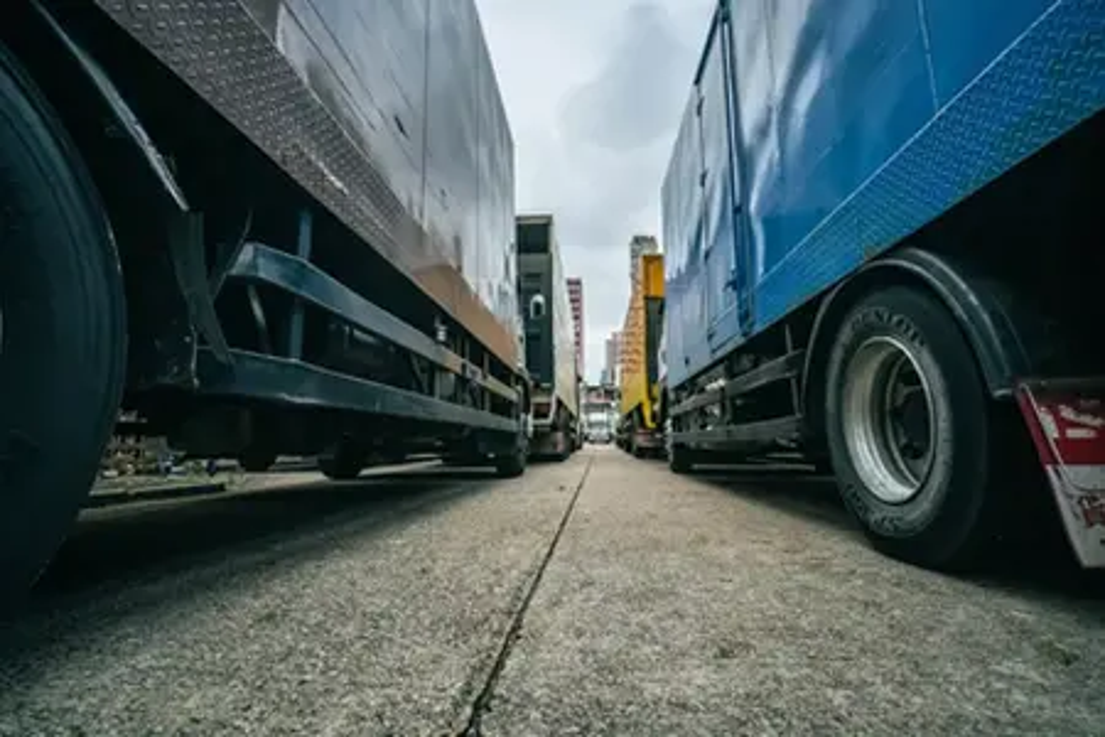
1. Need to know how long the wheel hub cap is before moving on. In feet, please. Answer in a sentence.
The longest side of the wheel hub cap is approximately 1.8 ft.
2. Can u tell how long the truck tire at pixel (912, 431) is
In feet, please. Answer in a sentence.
Lengthwise, the truck tire at pixel (912, 431) comes in at around 2.9 ft.
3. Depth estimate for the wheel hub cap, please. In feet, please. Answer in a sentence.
The distance from the camera to the wheel hub cap is 8.0 ft.
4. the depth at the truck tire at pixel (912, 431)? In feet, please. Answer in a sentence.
The truck tire at pixel (912, 431) lies at roughly 7.7 ft from the camera.
